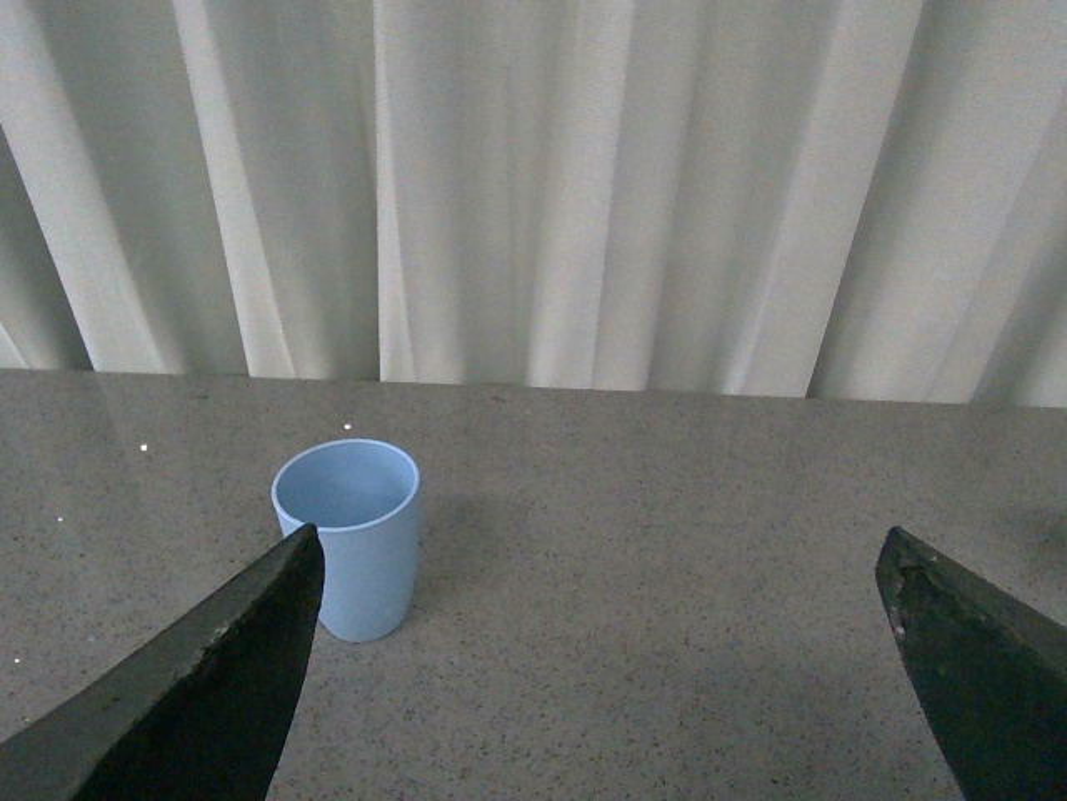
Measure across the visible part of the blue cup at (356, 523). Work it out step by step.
True size ≈ 12.0 cm
Edge pixels: (331, 442), (391, 632)
Apparent size = sqrt((391 - 331)^2 + (632 - 442)^2) = 199 px
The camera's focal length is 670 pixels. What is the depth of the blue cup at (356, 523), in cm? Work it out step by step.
Distance = focal length * true size / apparent size = 670 * 12.0 / 199 = 40.4 cm
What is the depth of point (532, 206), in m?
0.603
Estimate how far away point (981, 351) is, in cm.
65.2
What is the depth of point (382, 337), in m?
0.652
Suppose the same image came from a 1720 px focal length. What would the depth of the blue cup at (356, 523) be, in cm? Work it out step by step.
Distance = focal length * true size / apparent size = 1720 * 12.0 / 199 = 103.7 cm
